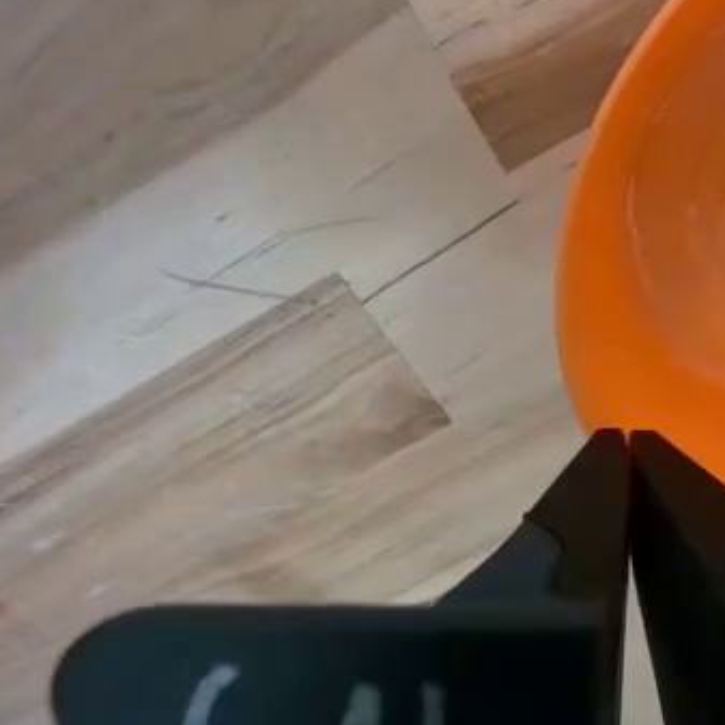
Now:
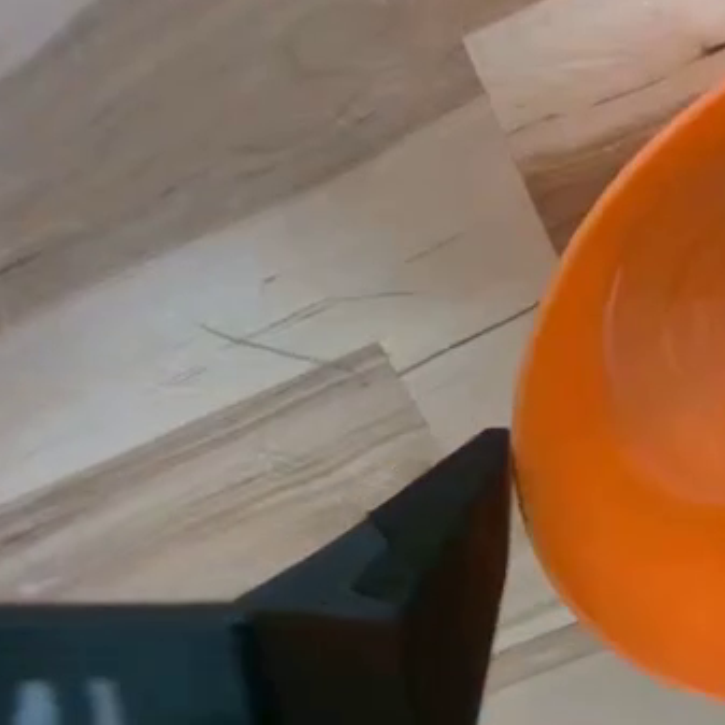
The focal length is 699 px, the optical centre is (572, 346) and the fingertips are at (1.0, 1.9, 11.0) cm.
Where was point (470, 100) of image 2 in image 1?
[393, 13]
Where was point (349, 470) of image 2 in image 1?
[328, 401]
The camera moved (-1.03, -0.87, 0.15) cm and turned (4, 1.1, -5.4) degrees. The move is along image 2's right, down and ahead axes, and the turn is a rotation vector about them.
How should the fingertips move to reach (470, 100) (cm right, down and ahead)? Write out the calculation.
Match in image 1: (393, 13)
Lens distortion: small
Corrected for the turn = (393, 13) rotated by (-4, -1.1, 5.4) degrees = (413, 54)
Disparity in x = 413 - 470 = -57 px
Pixels from centre = 413 - 572 = -159 px
Depth = (focal length * move right - pixels from centre * move ahead) / disparity = (699 * (-1.03) - (-159) * 0.15) / (-57) = (-719.97 - (-23.85)) / (-57) = -696.12 / (-57) = 12.2 cm
Right of the camera = (x - centre x) * depth / focal length = (470 - 572) * 12.2 / 699 = -1.8 cm
Down from the camera = (y - centre y) * depth / focal length = (100 - 346) * 12.2 / 699 = -4.3 cm
Offset = (right, down, depth) - fingertips = (-1.8, -4.3, 12.2) - (1.0, 1.9, 11.0) = (-2.8, -6.2, 1.2) cm
Between the fingers? no
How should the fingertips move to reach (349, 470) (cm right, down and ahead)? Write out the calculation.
Match in image 1: (328, 401)
Lens distortion: small
Corrected for the turn = (328, 401) rotated by (-4, -1.1, 5.4) degrees = (305, 427)
Disparity in x = 305 - 349 = -44 px
Pixels from centre = 305 - 572 = -267 px
Depth = (focal length * move right - pixels from centre * move ahead) / disparity = (699 * (-1.03) - (-267) * 0.15) / (-44) = (-719.97 - (-40.05)) / (-44) = -679.92 / (-44) = 15.5 cm
Right of the camera = (x - centre x) * depth / focal length = (349 - 572) * 15.5 / 699 = -4.9 cm
Down from the camera = (y - centre y) * depth / focal length = (470 - 346) * 15.5 / 699 = 2.7 cm
Offset = (right, down, depth) - fingertips = (-4.9, 2.7, 15.5) - (1.0, 1.9, 11.0) = (-5.9, 0.8, 4.5) cm
Between the fingers? no
